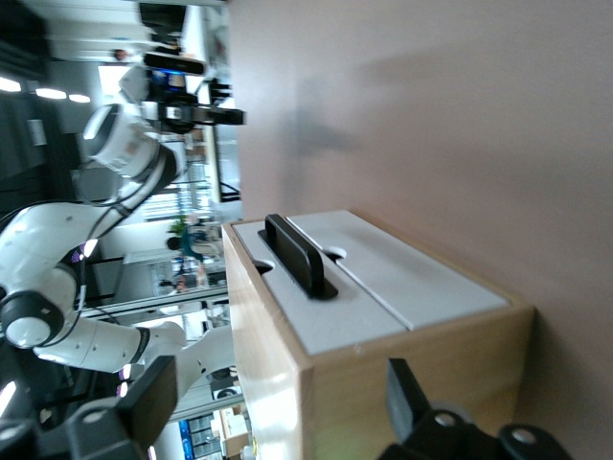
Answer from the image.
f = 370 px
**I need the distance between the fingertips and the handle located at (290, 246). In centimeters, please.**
21.0

